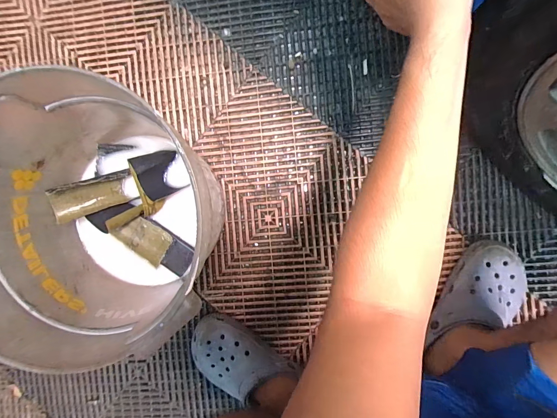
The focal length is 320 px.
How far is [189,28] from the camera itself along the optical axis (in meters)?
0.586

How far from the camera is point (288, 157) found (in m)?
0.603

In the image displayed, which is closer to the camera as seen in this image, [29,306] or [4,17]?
[29,306]

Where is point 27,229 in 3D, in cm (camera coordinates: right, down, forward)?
(-35.9, 3.0, 42.5)

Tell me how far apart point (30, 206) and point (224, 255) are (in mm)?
323

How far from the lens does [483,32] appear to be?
0.540 meters

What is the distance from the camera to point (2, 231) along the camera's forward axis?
39.6 centimetres

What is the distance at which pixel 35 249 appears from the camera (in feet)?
1.424

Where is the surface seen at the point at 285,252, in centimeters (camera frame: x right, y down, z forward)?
(1.1, 8.3, 60.5)

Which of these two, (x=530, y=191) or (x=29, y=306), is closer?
(x=29, y=306)

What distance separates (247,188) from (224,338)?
27.4 cm

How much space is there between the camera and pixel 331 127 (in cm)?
59.9

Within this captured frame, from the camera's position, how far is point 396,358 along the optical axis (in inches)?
8.40

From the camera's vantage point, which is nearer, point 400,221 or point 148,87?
point 400,221

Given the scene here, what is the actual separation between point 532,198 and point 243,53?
587mm

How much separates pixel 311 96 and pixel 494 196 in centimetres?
37.9

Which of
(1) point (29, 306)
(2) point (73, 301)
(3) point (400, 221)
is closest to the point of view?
(3) point (400, 221)

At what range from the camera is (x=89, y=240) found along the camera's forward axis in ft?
1.761

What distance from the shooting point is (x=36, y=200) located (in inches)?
17.46

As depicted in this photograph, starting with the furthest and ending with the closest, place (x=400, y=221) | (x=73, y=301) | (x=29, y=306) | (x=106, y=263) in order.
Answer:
1. (x=106, y=263)
2. (x=73, y=301)
3. (x=29, y=306)
4. (x=400, y=221)

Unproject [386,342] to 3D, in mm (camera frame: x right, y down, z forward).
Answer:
(71, 89, 218)

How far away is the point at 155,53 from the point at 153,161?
0.228 metres

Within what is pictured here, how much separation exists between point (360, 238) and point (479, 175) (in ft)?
1.517
